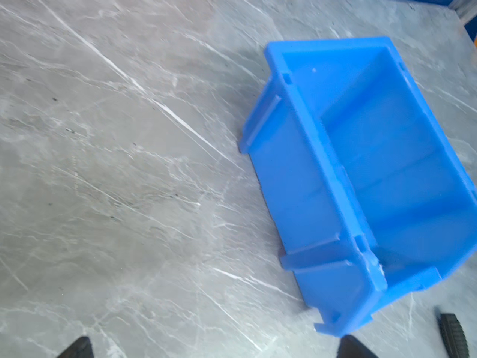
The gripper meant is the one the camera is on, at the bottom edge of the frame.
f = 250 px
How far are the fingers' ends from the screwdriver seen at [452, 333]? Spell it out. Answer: Thirty-five centimetres
